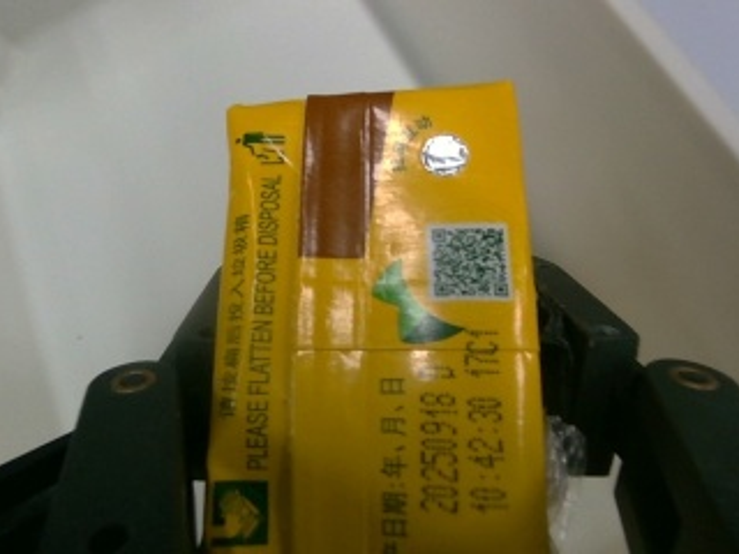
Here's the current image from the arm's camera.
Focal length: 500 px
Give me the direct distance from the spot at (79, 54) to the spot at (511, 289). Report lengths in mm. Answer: Approximately 232 mm.
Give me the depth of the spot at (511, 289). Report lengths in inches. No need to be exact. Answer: Approximately 3 in.
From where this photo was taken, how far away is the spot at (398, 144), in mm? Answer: Approximately 95 mm.
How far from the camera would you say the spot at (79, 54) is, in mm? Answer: Approximately 218 mm.
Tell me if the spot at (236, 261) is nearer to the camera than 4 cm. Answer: No.
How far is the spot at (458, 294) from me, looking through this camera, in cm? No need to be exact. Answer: Approximately 8 cm.
